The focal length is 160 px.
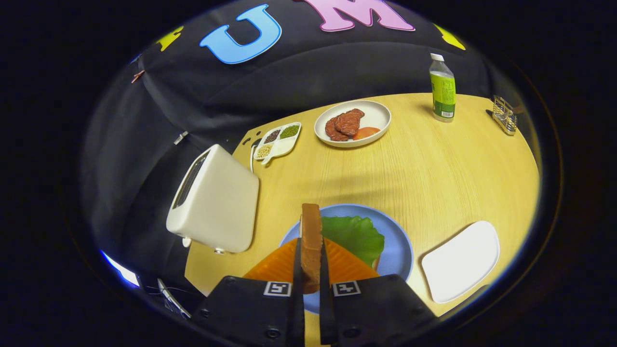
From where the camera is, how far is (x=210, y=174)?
234mm

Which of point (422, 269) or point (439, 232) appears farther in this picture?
point (439, 232)

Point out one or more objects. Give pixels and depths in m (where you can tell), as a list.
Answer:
- round blue plate (400, 250): 0.170 m
- pale wooden worktop (434, 168): 0.226 m
- green-labelled bottle (442, 89)
- white rounded tray (461, 262)
- white boxy toaster (214, 202): 0.225 m
- ruffled green lettuce leaf (356, 236)

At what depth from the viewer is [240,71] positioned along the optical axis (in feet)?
1.39

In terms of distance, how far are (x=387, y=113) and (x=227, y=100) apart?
661 mm

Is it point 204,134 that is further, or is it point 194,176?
point 204,134

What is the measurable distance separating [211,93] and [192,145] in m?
0.38

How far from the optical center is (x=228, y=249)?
24.4cm

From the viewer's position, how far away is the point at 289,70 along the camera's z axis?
0.43m

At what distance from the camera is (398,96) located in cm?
40.2

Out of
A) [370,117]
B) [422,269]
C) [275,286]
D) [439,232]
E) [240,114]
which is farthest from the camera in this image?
[240,114]

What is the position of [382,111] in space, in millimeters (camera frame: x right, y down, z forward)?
(187, -208, 353)

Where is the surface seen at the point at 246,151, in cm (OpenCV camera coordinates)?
(-25.3, -12.6, 55.6)

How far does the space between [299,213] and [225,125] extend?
0.72 m

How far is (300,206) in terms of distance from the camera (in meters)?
0.30

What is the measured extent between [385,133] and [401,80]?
12.70 inches

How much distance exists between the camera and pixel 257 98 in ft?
1.81

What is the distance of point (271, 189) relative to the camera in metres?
0.36
